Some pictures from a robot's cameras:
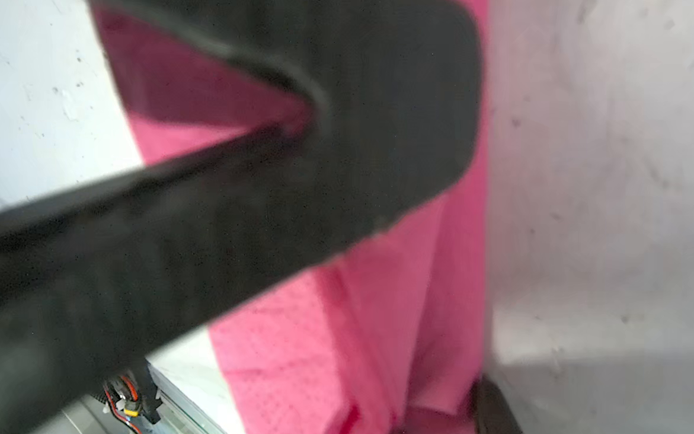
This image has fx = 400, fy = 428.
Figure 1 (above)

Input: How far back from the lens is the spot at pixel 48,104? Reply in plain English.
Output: 8.1 inches, roughly.
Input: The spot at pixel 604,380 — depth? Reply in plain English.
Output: It's 2.8 inches away.
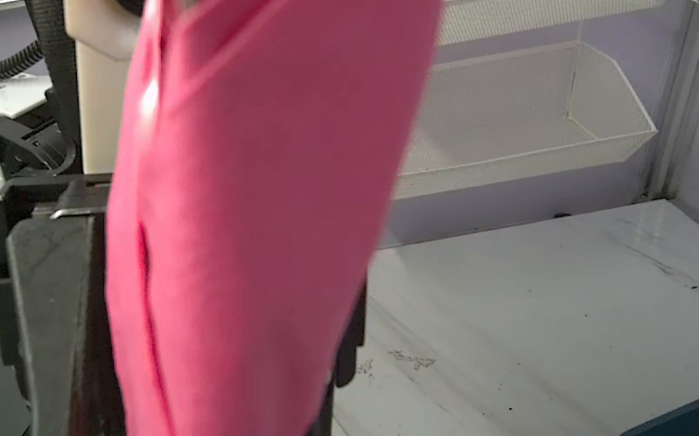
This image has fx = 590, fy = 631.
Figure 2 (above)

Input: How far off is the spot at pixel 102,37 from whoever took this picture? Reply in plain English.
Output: Roughly 4.6 inches.
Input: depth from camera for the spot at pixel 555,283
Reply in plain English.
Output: Roughly 31.6 inches from the viewpoint.
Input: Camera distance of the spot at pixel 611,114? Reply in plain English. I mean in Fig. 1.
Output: It's about 1.9 inches away.
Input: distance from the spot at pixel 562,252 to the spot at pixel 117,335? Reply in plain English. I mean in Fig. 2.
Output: It's about 32.5 inches.
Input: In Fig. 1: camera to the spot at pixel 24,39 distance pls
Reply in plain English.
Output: That's 7.4 inches.
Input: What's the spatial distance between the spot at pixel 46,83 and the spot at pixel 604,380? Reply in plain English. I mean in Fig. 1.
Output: Roughly 9.0 inches.
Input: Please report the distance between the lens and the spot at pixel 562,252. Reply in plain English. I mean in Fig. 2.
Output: About 33.2 inches.
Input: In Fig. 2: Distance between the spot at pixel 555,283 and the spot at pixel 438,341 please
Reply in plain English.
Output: roughly 6.8 inches
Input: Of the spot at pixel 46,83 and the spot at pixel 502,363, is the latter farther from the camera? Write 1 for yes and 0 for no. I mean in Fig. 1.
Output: 0
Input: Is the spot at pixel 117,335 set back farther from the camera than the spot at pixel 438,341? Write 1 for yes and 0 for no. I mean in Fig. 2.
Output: 0
